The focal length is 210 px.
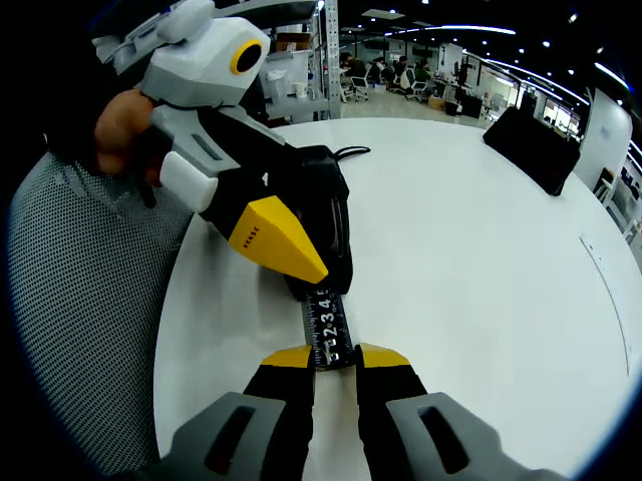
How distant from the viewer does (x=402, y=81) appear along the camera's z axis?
133.82 inches

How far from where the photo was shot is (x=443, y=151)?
1.016ft

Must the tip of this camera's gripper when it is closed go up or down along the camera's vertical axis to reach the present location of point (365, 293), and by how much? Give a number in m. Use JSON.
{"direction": "up", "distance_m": 0.028}

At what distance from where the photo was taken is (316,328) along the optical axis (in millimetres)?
120

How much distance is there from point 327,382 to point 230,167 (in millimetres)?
131

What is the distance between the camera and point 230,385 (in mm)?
108

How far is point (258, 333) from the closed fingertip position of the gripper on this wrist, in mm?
53

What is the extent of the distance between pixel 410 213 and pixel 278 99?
3.220ft

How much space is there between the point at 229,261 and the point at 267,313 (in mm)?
66

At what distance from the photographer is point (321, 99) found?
2.600ft

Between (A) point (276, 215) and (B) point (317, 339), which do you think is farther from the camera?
(B) point (317, 339)

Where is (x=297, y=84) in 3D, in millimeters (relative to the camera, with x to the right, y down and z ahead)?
(-153, -800, 821)

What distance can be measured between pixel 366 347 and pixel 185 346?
0.442 ft

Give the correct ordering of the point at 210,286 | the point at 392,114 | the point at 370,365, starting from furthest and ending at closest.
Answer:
1. the point at 392,114
2. the point at 210,286
3. the point at 370,365

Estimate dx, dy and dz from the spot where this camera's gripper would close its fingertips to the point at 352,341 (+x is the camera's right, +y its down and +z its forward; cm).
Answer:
(1.2, 0.0, 0.3)

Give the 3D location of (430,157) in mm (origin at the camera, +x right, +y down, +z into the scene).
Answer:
(163, -141, 290)

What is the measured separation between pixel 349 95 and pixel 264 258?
443.9 centimetres

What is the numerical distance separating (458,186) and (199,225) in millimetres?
328

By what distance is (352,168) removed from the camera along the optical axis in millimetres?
266

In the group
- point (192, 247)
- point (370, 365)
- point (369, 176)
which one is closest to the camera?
point (370, 365)

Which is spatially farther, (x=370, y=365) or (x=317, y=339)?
(x=317, y=339)

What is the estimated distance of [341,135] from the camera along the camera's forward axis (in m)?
0.35

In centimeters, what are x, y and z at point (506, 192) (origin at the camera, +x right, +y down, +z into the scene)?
(27.0, -8.2, 23.2)

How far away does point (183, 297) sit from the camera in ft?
0.50

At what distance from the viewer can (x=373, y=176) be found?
252 mm

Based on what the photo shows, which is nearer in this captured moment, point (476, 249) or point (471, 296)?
point (471, 296)

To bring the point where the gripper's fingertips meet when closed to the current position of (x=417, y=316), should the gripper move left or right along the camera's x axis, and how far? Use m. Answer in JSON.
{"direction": "right", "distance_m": 0.059}
